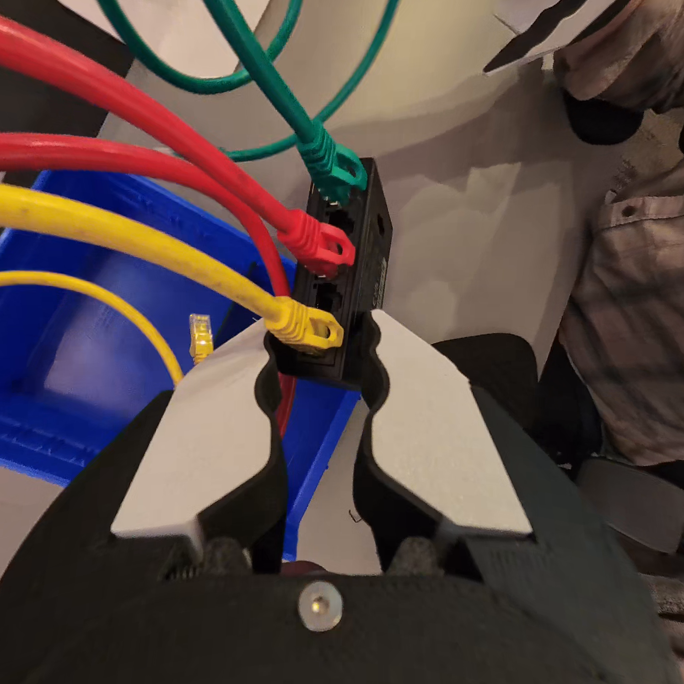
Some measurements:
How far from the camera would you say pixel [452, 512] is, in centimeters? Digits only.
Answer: 6.5
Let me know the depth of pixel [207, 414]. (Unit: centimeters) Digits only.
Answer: 8.2
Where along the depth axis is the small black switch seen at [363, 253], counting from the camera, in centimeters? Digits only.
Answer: 13.3
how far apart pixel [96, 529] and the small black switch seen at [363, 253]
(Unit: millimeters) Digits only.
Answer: 108
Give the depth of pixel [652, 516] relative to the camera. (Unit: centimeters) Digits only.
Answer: 53.4
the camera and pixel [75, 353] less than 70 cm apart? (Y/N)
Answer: Y
